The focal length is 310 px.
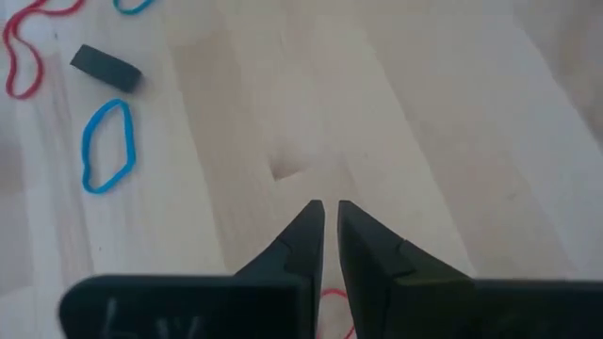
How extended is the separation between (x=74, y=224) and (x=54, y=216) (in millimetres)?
19

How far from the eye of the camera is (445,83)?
0.196 meters

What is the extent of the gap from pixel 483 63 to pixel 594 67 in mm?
61

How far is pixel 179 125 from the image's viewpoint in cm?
22.0

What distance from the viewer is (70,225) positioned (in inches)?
8.53

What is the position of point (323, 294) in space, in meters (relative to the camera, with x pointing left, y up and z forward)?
(-0.014, -0.075, 0.179)

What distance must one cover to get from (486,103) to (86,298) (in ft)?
0.709

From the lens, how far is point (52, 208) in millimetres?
222

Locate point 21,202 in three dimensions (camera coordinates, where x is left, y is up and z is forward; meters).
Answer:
(0.209, -0.027, 0.228)

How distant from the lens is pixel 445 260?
173mm

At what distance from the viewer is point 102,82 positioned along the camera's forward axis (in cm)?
24.0

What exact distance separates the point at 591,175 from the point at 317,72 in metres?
0.172

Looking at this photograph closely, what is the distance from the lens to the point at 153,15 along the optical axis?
247 millimetres

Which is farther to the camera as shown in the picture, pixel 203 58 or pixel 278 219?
pixel 203 58

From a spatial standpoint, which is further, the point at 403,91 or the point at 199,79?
the point at 199,79

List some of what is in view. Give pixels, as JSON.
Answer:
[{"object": "red band", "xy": [335, 301]}, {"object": "blue band", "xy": [106, 146]}]

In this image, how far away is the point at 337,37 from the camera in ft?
0.708

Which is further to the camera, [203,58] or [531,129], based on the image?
[203,58]
